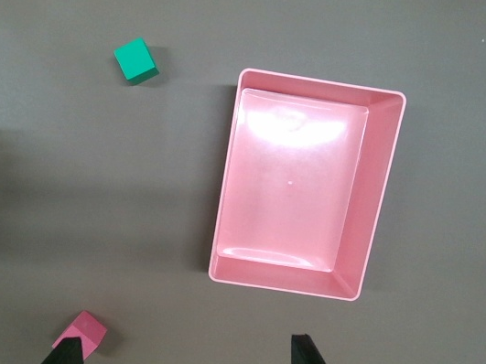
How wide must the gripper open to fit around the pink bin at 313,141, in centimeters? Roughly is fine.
25 cm
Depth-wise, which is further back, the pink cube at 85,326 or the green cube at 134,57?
the pink cube
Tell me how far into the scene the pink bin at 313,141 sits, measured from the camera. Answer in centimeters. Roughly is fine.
61 cm
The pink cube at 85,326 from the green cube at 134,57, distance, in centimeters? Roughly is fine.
47 cm
